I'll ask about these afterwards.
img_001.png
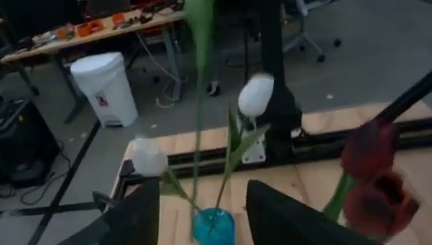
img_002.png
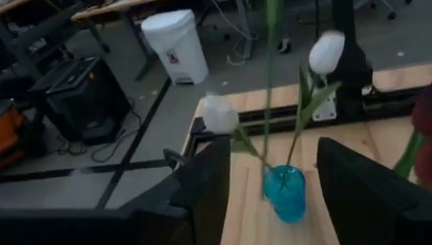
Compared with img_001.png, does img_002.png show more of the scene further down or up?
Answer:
Down
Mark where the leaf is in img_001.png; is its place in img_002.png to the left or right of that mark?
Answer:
Right
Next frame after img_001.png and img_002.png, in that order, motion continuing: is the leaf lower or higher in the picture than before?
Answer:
Higher
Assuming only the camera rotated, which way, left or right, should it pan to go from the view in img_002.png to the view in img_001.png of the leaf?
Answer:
Right
